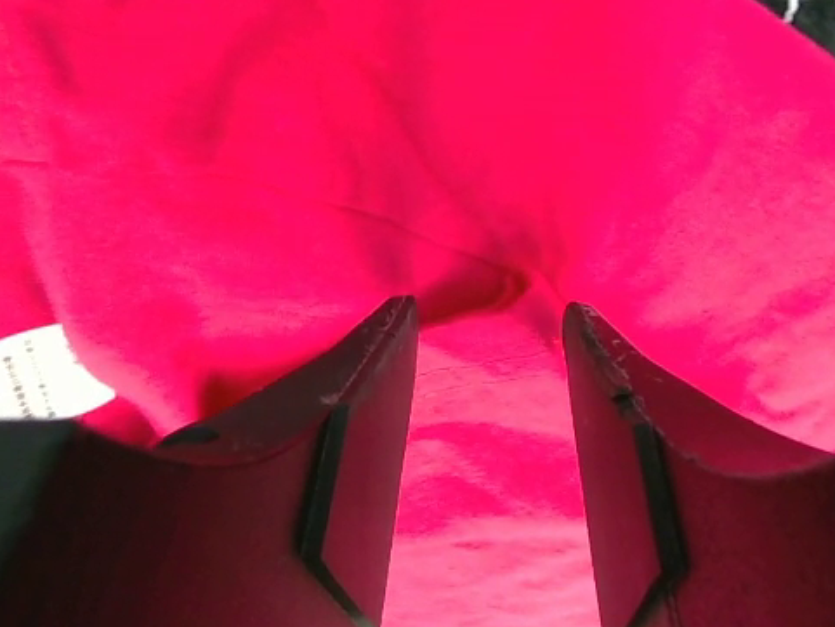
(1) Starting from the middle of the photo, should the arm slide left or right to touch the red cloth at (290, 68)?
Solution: Left.
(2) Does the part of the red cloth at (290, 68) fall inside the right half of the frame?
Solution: No.
